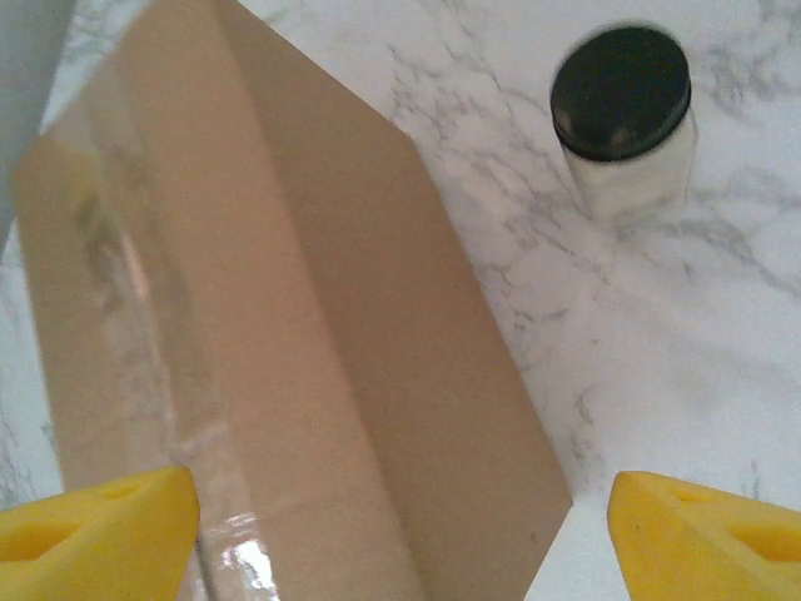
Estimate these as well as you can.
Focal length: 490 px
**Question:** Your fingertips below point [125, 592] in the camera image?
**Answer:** No.

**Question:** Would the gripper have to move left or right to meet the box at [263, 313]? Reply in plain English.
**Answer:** Relative to the gripper, the box at [263, 313] is on the left.

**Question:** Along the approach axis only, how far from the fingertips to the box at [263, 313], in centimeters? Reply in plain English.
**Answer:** The box at [263, 313] lies ahead of the gripper tips, along the gripper axis, by 5.6 centimeters.

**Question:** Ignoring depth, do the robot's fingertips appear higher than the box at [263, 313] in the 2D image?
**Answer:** No.

